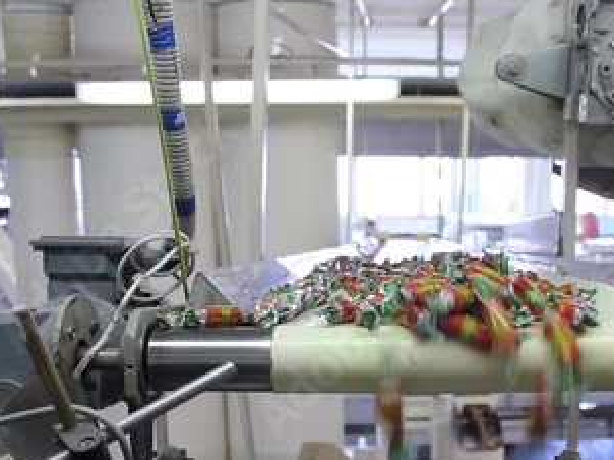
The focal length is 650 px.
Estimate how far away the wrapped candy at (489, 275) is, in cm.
57.6
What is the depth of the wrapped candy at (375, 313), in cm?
56.3
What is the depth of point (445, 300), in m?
0.550
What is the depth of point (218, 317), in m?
0.586
